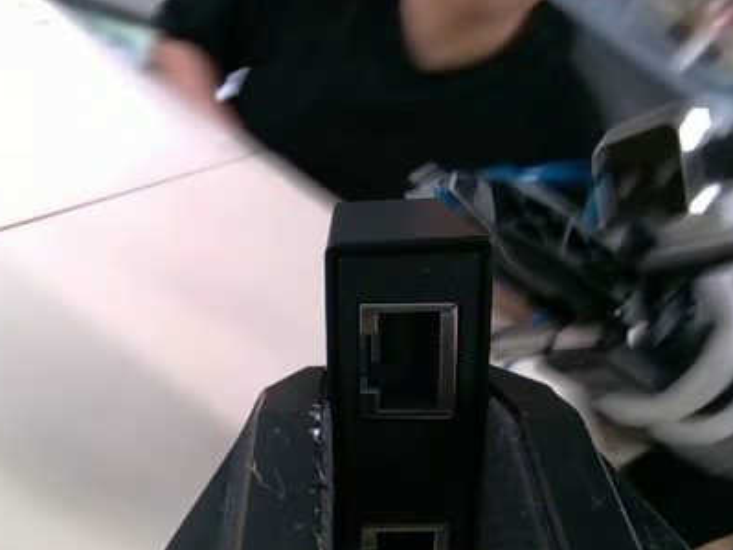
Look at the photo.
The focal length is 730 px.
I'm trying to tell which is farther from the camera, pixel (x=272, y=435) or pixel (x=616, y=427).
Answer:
Ranking pixel (x=272, y=435) and pixel (x=616, y=427) by depth, the farther comes out as pixel (x=616, y=427).
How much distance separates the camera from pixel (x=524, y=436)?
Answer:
From the viewpoint of this photo, pixel (x=524, y=436) is 75 millimetres away.
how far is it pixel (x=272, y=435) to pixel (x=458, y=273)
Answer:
The segment joining pixel (x=272, y=435) and pixel (x=458, y=273) has a length of 28 millimetres.
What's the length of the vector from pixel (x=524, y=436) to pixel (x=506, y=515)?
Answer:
A straight line from pixel (x=524, y=436) to pixel (x=506, y=515) would be 9 millimetres long.
